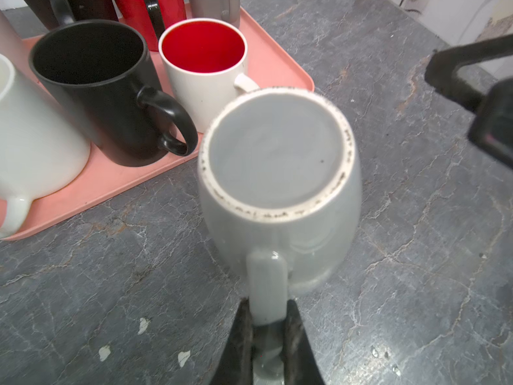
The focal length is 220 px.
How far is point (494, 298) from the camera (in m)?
0.216
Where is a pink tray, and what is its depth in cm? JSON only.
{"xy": [104, 178], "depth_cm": 22.8}
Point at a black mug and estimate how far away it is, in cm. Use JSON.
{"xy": [91, 63], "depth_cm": 20.1}
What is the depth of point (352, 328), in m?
0.193
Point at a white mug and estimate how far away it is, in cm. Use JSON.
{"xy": [17, 151], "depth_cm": 17.0}
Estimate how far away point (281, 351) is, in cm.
7.9
